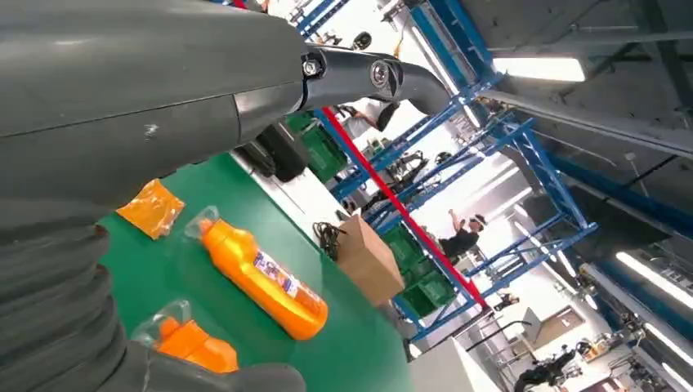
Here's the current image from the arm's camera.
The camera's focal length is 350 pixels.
Along the camera's viewing axis, the spot at (241,358) is 0.490 m out.
